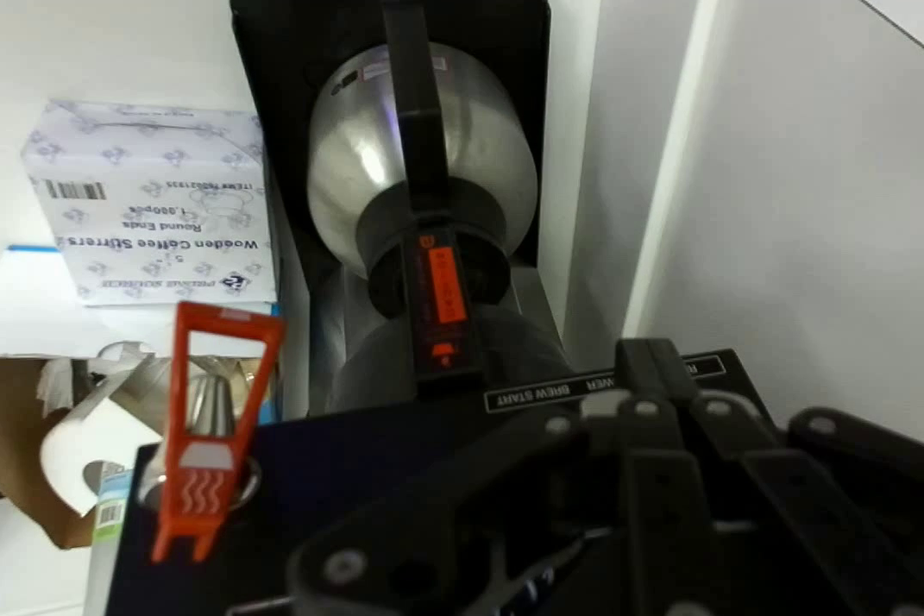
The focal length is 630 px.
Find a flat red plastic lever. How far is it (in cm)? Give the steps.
Location: (200, 492)
Opposite edges: (206, 558), (231, 309)
Size in pixels = √((231 - 206)² + (558 - 309)²) = 250 px
True size ≈ 6.6 cm
Depth = focal length × true size / size in pixels = 630 × 6.6 / 250 = 16.6 cm
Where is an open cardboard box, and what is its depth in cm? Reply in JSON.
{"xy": [23, 466], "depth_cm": 61.9}
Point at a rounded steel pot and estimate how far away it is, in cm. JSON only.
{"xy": [347, 155], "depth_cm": 42.4}
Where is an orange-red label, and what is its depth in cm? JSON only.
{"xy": [445, 285], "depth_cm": 25.8}
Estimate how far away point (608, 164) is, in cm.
53.0
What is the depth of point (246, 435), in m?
0.167
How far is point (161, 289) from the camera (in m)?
0.523
